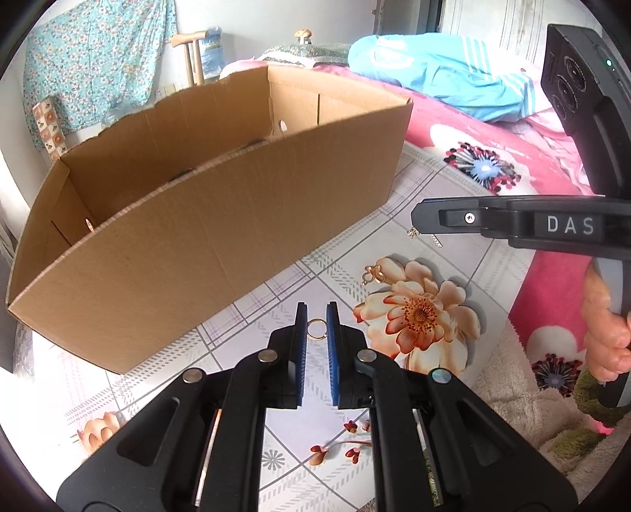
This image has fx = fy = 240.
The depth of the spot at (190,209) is 4 inches.
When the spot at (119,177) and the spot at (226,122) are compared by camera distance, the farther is the spot at (226,122).
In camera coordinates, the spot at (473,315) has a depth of 7 inches.
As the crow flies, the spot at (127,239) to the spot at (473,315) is 9 inches.
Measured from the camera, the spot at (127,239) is 3 inches away.
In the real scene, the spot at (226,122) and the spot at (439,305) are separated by 13 inches, point to point.
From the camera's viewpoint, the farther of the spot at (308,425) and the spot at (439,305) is the spot at (439,305).
